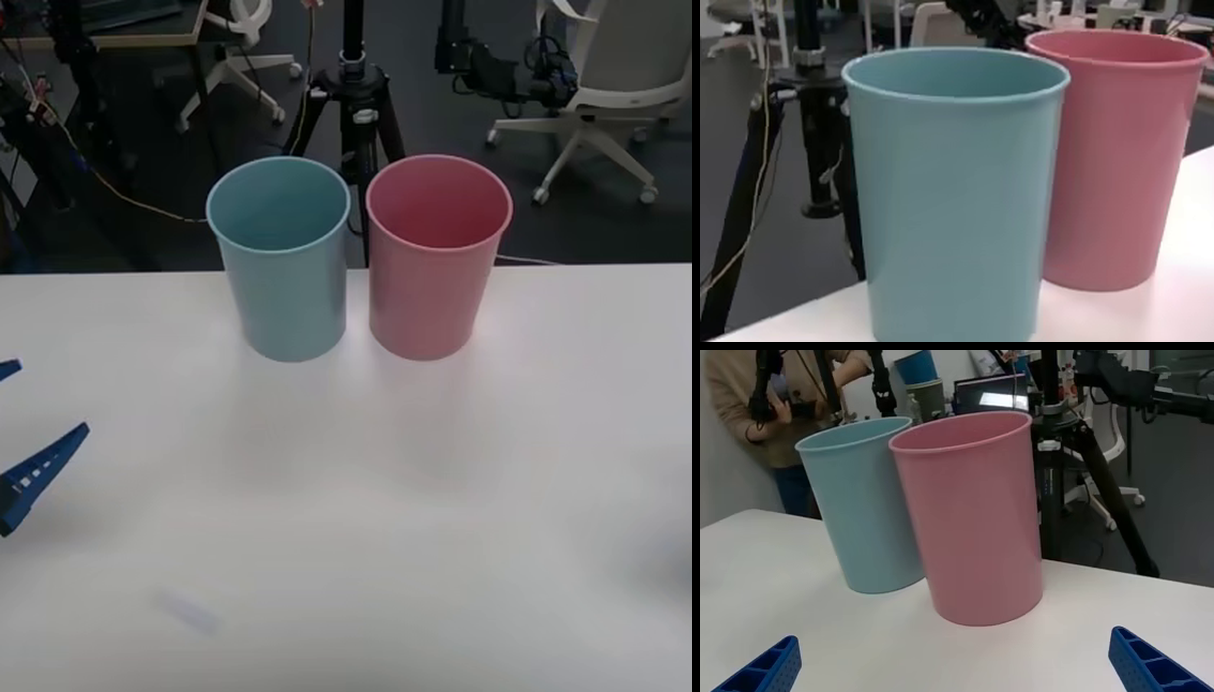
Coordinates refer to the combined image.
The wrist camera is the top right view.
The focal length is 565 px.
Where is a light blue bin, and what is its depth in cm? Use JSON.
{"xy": [956, 206], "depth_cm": 37.6}
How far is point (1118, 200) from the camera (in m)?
0.504
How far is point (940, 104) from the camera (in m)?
0.338
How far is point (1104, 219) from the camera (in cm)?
51.4
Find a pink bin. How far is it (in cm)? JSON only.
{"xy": [1114, 157], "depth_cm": 48.2}
